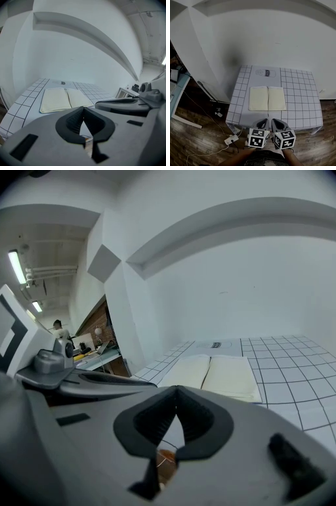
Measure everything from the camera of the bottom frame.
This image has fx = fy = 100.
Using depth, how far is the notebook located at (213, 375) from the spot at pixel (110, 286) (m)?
1.031 metres
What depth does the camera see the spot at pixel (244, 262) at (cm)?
36.3 centimetres
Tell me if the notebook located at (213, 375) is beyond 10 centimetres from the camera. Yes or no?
yes
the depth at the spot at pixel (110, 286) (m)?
0.788 metres
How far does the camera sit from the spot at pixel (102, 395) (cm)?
6.9 centimetres
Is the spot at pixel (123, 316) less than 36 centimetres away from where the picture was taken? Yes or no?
no
